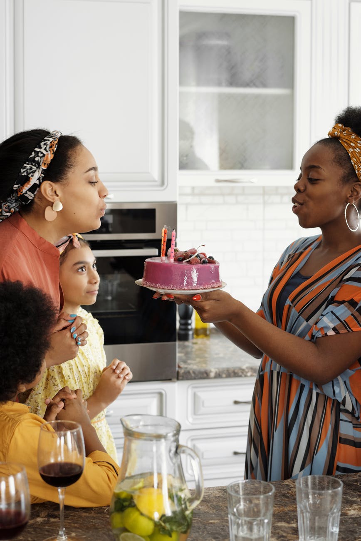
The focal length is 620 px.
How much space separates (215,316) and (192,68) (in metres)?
1.56

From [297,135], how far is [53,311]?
6.55 feet

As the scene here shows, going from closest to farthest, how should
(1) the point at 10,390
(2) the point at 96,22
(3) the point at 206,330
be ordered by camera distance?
1. (1) the point at 10,390
2. (2) the point at 96,22
3. (3) the point at 206,330

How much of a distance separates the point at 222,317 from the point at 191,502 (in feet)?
2.44

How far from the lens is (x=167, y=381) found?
269 cm

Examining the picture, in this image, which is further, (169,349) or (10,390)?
(169,349)

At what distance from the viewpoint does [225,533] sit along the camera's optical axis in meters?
1.04

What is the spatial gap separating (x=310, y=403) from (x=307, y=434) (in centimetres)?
8

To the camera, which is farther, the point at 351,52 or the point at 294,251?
the point at 351,52

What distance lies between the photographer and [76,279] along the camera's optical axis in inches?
80.8

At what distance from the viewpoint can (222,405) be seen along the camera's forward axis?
9.07 feet

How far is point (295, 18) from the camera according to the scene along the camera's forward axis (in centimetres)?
280

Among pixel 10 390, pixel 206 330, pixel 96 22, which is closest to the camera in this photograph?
pixel 10 390

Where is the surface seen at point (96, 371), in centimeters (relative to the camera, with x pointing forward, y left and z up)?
(201, 27, -33)

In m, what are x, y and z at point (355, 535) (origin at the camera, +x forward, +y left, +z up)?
(1.04, -0.29, -0.44)

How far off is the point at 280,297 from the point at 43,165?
2.42ft

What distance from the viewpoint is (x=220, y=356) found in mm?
2873

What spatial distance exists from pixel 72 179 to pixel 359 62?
1823mm

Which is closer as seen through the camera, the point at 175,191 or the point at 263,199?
the point at 175,191

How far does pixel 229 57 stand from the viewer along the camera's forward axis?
2.78 meters

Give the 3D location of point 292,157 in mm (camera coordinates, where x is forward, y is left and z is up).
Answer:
(2889, -525, 529)

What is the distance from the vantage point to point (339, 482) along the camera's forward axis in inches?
39.8

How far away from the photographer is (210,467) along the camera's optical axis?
2.77 m
